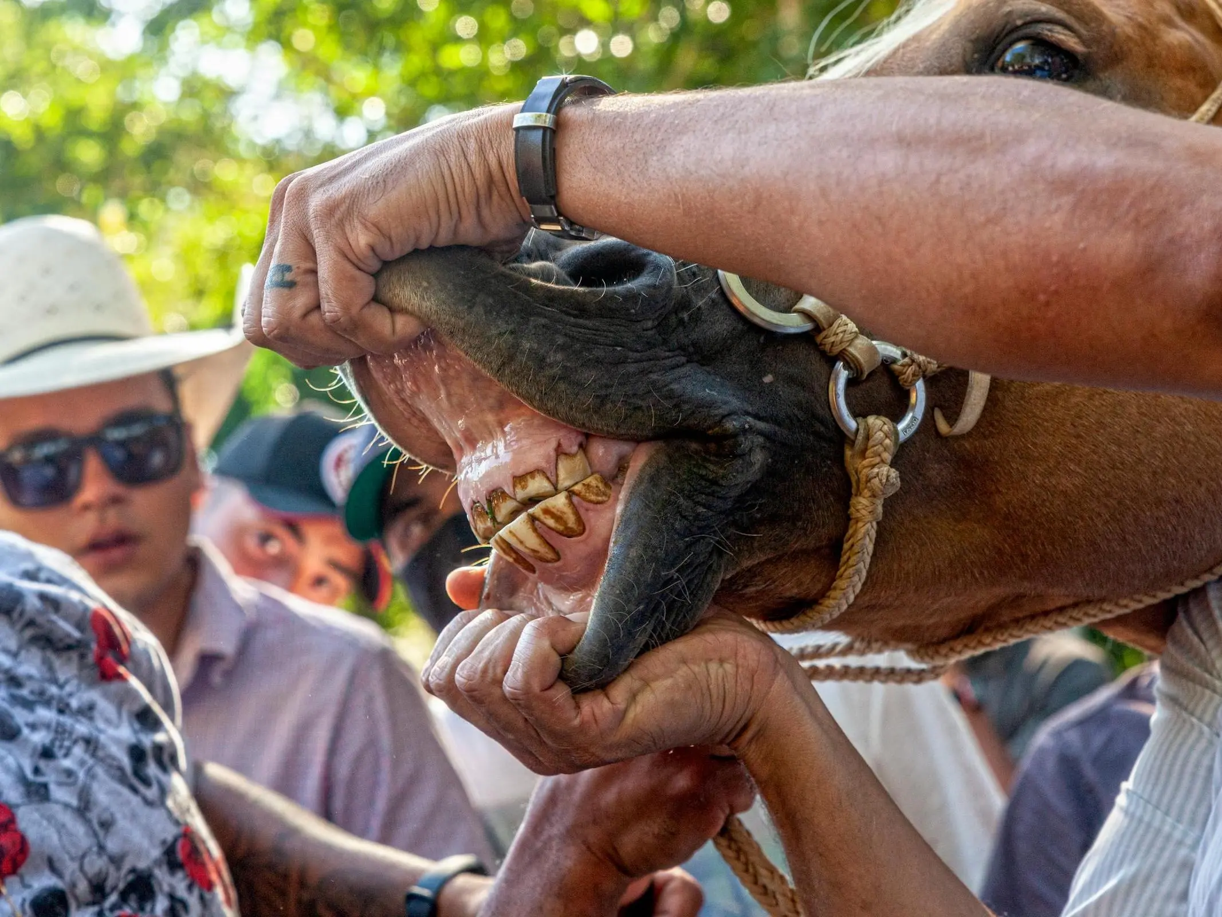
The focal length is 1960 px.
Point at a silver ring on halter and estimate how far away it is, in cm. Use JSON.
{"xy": [763, 309], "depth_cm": 97.5}
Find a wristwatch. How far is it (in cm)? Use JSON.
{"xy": [545, 149], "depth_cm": 85.7}
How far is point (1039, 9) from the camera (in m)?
1.086
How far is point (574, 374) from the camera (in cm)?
89.3
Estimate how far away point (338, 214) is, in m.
0.879
